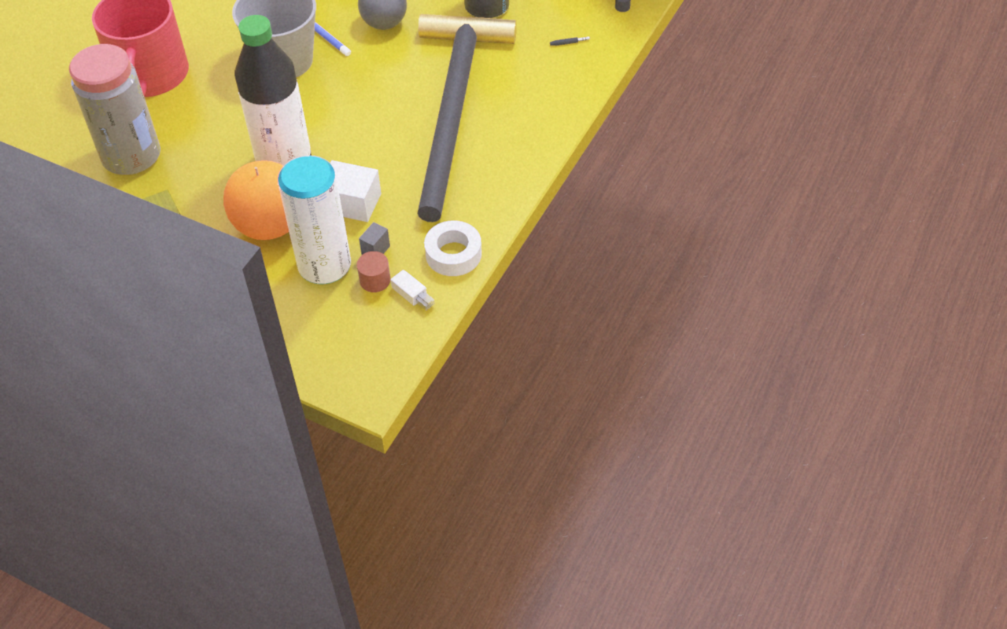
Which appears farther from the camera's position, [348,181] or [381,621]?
[381,621]

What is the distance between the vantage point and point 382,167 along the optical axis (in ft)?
4.53

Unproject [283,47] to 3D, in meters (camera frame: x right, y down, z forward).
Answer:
(-0.239, -0.291, 1.415)

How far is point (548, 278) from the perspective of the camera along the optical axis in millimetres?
2070

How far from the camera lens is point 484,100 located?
143.9 cm

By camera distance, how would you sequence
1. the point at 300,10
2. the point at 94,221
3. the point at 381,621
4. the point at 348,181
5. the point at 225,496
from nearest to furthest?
the point at 94,221
the point at 225,496
the point at 348,181
the point at 300,10
the point at 381,621

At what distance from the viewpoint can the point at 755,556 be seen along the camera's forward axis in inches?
69.75

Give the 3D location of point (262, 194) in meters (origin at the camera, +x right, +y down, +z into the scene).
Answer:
(-0.235, -0.117, 1.267)

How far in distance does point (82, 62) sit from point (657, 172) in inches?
44.83

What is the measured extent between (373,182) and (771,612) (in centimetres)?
82.3

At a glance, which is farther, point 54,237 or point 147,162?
point 147,162

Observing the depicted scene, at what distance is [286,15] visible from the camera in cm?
147.5

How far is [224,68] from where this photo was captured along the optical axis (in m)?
1.48

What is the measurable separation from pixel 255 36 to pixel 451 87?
10.17 inches

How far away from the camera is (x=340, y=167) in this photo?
133.1 centimetres

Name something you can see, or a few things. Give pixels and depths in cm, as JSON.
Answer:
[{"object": "block", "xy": [374, 239], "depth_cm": 128.4}, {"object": "hammer", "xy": [453, 95], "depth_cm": 140.7}]

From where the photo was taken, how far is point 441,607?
68.34 inches

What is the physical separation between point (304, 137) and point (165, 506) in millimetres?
400
